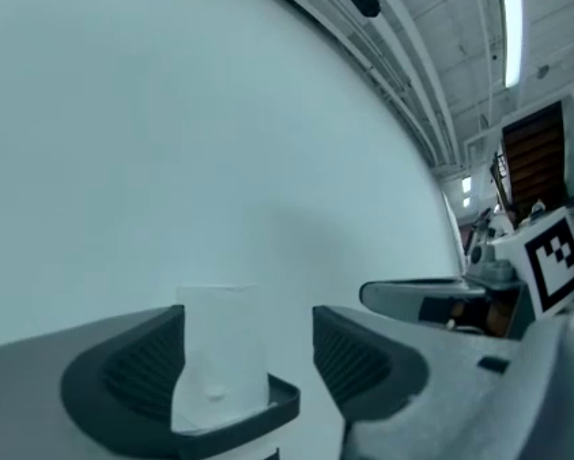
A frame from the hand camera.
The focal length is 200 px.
1. is the surface at (x=406, y=291) nearer to camera compared to the surface at (x=408, y=336)
Answer yes or no.
no
2. What margin of depth does the surface at (x=369, y=67) have over the surface at (x=378, y=298)? Reply in plain English.
Roughly 98.1 cm farther from the camera.
3. Can you tell how far the surface at (x=410, y=358) is from the camera? Reply in plain English.
About 4.5 cm from the camera.
4. Depth of the surface at (x=435, y=154) from the viewer? Reply in plain English.
It's about 240.1 cm away.
5. What distance is the surface at (x=437, y=132) from the camera at? Reply in plain English.
Roughly 194.6 cm from the viewpoint.
